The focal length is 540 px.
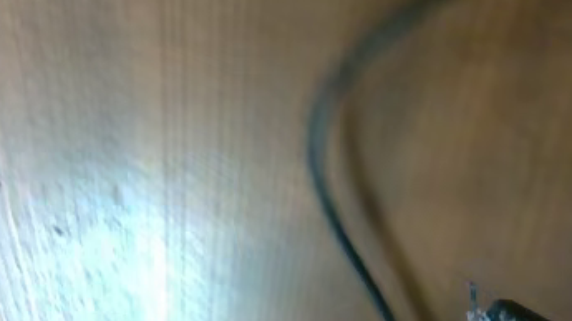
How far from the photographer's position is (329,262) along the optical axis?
0.150 m

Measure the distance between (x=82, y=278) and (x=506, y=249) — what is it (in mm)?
130

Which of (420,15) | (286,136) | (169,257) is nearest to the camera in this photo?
(420,15)

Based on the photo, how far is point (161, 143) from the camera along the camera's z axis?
5.66 inches

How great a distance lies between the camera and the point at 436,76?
0.119 metres

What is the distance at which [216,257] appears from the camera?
6.23 inches

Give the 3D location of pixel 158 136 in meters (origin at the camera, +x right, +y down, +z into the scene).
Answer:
(-0.035, -0.007, 0.143)

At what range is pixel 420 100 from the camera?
122 millimetres

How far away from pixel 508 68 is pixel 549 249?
46 mm

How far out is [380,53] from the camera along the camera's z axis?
119 millimetres

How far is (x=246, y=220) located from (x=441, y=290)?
0.054 m

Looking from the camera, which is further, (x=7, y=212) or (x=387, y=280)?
(x=7, y=212)

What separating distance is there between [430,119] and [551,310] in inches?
2.31

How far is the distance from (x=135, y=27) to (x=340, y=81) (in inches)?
2.05

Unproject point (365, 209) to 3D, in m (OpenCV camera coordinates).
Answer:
(0.020, 0.012, 0.139)

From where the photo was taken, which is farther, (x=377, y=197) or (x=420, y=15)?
(x=377, y=197)

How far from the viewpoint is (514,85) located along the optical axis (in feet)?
0.380

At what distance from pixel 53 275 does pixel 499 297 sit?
0.139m

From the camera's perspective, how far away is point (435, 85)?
0.392ft

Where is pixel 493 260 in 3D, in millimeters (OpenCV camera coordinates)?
(50, 24, 138)

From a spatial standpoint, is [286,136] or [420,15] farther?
[286,136]

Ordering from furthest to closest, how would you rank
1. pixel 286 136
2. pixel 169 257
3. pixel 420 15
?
pixel 169 257, pixel 286 136, pixel 420 15

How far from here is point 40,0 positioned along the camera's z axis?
0.132 m
